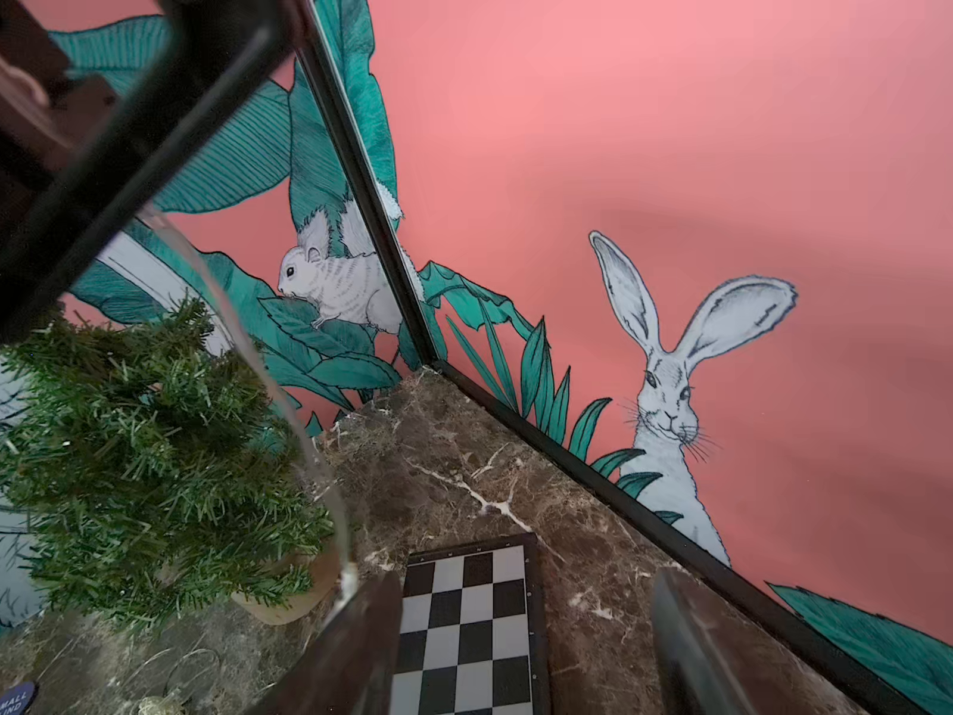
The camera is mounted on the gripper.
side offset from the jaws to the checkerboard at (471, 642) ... Left 4.5 cm.
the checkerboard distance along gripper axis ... 15.9 cm.
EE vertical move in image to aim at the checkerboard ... Down.
